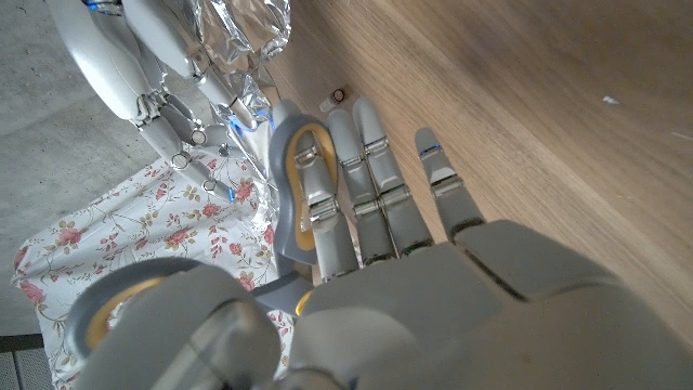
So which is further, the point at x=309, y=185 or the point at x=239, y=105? It would be the point at x=239, y=105.
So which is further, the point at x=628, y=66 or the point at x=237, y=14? It would be the point at x=237, y=14.
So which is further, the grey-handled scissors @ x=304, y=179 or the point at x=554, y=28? It would be the point at x=554, y=28.
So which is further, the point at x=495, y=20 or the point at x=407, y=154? It would be the point at x=407, y=154.
